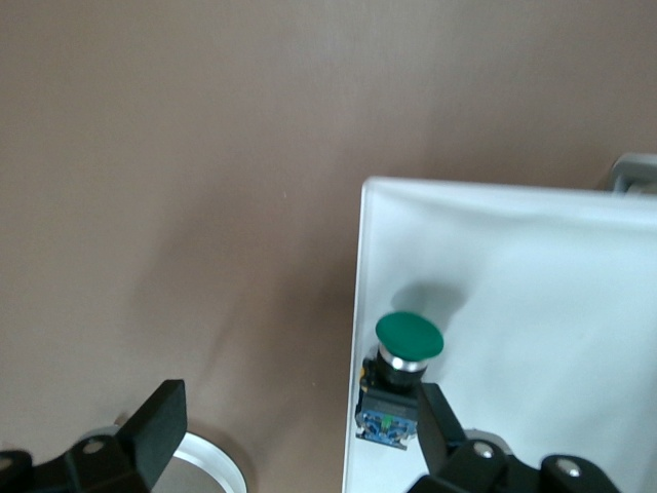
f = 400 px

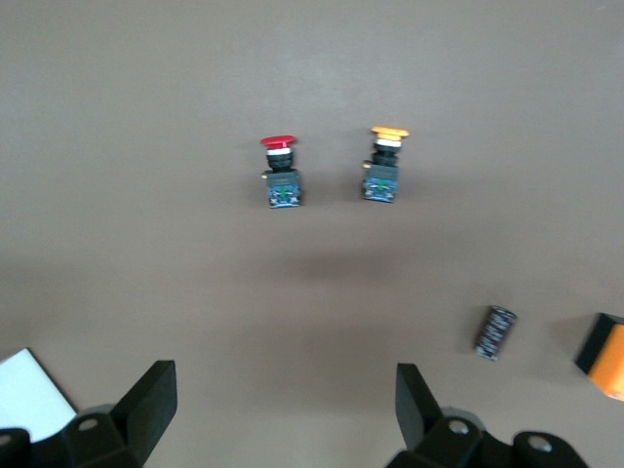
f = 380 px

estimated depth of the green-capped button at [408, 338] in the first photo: 21.9 cm
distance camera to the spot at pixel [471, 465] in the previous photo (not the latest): 9.8 cm
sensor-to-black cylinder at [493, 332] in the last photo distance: 45.4 cm
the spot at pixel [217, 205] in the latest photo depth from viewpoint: 45.8 cm
